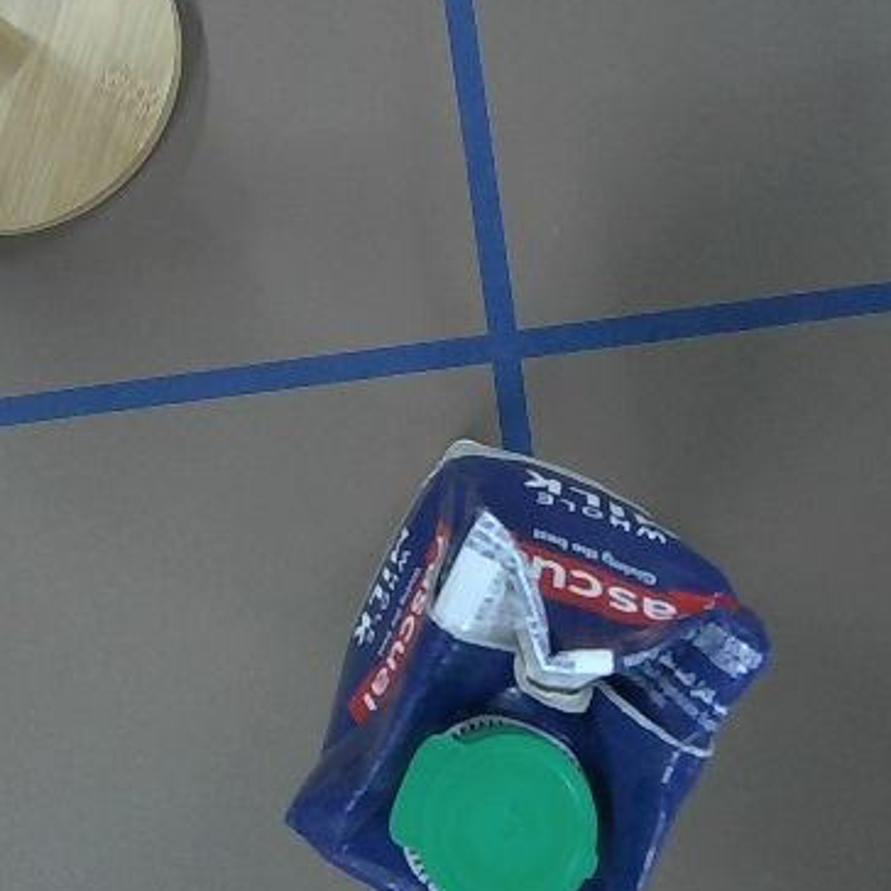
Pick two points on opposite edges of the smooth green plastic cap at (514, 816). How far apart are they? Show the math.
Physical size ≈ 3.5 cm
Opposite edges: (390, 816), (596, 816)
Size in the image = 596 - 390 = 206 px
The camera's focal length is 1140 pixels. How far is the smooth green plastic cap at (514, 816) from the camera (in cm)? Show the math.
Depth = focal length * physical size / size in the image = 1140 * 3.5 / 206 = 19.4 cm
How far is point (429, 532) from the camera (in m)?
0.26
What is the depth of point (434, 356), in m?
0.40
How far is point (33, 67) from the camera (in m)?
0.40
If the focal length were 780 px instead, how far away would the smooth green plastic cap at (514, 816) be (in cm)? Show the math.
Depth = focal length * physical size / size in the image = 780 * 3.5 / 206 = 13.3 cm
